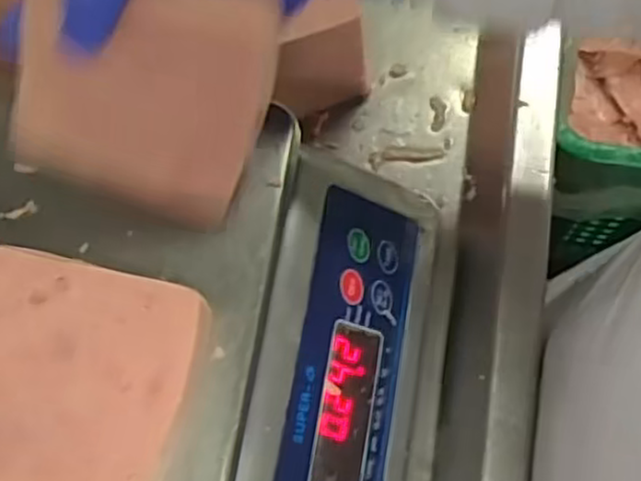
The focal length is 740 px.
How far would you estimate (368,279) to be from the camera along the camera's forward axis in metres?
0.378

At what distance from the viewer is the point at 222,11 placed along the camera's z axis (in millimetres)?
273

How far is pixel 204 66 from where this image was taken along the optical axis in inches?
11.22

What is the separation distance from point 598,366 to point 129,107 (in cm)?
23.7

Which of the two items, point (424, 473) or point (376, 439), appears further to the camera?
point (424, 473)

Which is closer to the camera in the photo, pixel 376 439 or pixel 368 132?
pixel 376 439

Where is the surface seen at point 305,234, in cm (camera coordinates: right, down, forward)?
(-0.7, -0.3, 36.3)

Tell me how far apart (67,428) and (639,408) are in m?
0.212

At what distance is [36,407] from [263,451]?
0.335ft

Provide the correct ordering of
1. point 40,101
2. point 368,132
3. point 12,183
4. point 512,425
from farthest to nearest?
point 368,132 > point 512,425 > point 12,183 > point 40,101

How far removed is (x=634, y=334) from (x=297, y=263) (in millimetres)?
156

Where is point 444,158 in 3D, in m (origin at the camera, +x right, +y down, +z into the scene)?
(0.080, -0.053, 0.473)

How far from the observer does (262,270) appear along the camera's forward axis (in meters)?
0.323

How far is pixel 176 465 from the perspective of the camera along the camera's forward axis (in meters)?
0.292

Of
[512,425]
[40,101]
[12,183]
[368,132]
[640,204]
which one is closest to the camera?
[40,101]

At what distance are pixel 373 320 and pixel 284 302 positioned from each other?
5.1 cm

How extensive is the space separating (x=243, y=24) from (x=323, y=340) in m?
0.156

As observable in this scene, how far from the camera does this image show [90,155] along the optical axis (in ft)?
1.022

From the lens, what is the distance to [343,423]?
14.17 inches

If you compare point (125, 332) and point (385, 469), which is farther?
point (385, 469)

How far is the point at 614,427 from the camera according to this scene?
11.62 inches

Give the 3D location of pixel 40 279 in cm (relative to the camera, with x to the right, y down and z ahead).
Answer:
(-10.8, 1.5, 29.1)

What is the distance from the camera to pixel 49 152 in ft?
1.034
